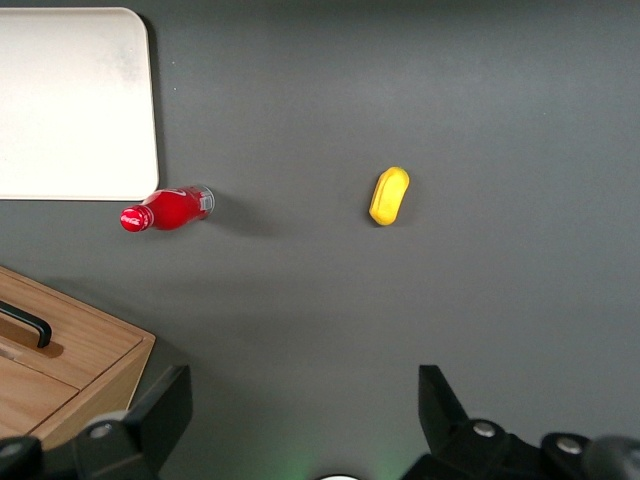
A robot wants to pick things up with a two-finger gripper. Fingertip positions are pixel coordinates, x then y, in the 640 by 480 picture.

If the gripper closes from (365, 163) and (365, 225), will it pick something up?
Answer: No

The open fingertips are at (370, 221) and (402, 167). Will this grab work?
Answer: Yes

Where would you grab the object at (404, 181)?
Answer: [[367, 188], [404, 202]]

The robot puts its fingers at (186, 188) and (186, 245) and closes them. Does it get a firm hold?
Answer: No

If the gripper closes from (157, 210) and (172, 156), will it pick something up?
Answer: No

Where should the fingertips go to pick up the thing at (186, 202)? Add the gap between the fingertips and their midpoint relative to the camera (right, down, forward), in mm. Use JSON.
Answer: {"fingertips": [[154, 188], [154, 244]], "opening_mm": 66, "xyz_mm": [-196, -28, 444]}

